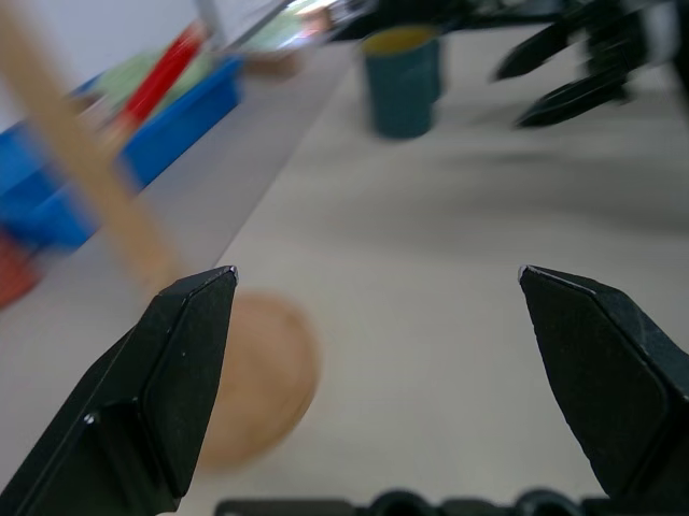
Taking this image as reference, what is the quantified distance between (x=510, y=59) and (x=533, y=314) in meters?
0.380

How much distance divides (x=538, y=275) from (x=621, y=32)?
1.017 feet

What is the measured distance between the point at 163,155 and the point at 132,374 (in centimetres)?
49.6

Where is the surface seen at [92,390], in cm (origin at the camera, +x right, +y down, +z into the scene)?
(-3.6, 1.9, 6.0)

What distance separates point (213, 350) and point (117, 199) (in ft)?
0.407

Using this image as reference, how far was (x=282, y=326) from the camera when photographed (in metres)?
0.287

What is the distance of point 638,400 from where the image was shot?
0.211 feet

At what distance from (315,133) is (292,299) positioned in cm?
25.9

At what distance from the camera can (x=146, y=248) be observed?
19.9cm

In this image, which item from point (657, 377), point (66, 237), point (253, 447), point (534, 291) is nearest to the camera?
point (657, 377)

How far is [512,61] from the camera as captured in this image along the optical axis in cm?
39.5

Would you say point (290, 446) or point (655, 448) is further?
point (290, 446)

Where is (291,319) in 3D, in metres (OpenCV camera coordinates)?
(-0.035, 0.040, 0.291)

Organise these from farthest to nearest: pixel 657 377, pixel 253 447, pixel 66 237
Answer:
pixel 66 237
pixel 253 447
pixel 657 377

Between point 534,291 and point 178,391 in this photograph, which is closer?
point 178,391

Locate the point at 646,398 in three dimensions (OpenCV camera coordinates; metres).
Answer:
(0.045, 0.021, 0.063)

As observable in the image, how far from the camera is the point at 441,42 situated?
42.7cm

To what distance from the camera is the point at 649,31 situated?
0.289 metres

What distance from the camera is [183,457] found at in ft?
0.231

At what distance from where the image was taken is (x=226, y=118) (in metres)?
0.586

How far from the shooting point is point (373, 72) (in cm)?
41.2

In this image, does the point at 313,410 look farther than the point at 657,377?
Yes
